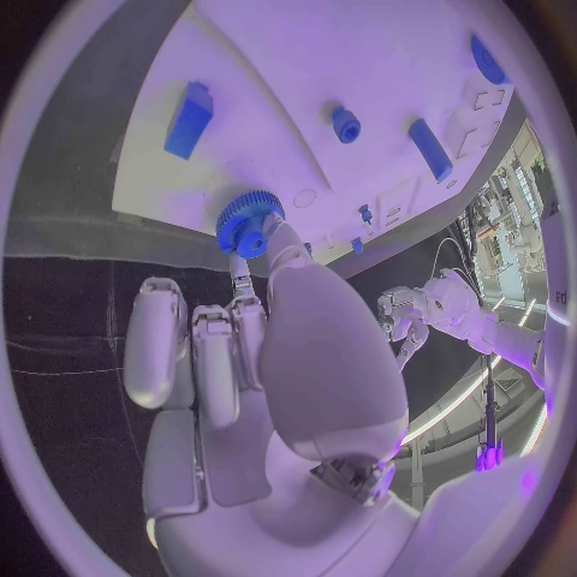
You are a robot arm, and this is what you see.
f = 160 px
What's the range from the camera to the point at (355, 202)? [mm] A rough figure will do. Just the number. 180
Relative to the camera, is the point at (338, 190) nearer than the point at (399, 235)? yes
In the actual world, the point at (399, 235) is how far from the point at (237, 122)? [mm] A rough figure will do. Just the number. 448
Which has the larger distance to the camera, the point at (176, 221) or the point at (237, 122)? point at (176, 221)
